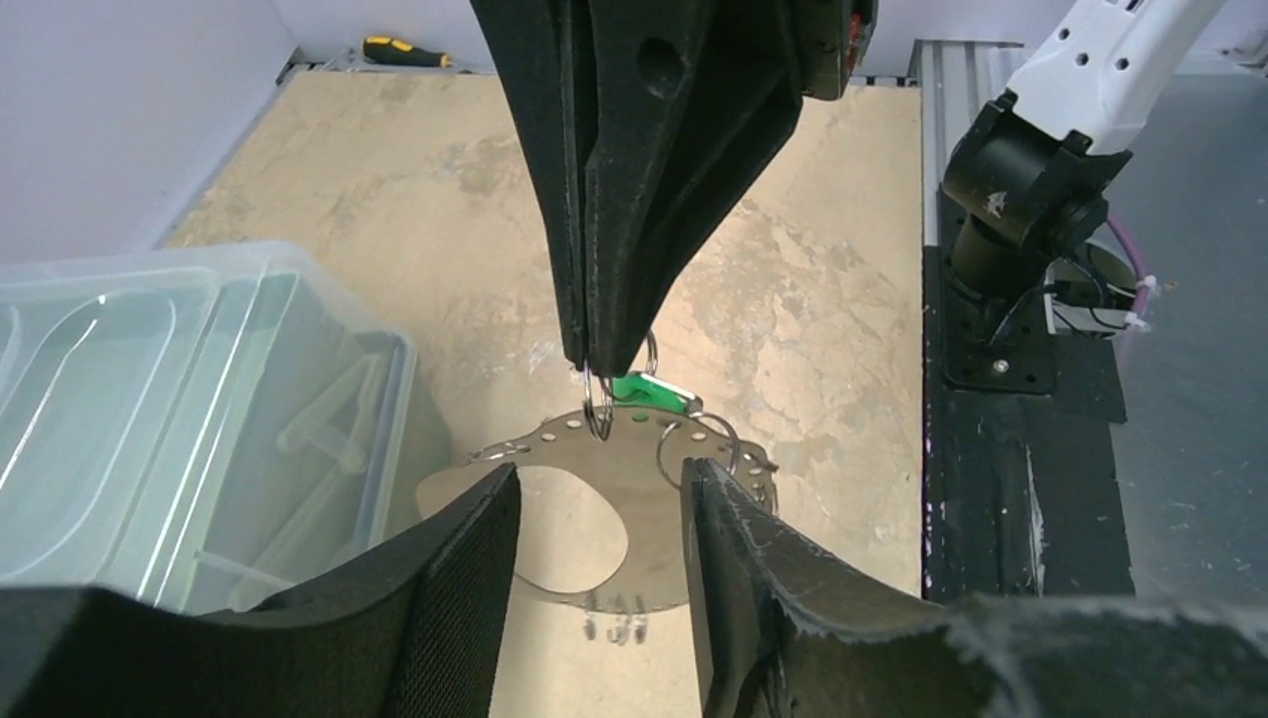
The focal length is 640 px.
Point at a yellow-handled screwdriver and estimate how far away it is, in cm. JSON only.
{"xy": [404, 53], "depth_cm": 76.2}
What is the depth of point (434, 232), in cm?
59.2
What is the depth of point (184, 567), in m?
0.23
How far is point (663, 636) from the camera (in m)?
0.39
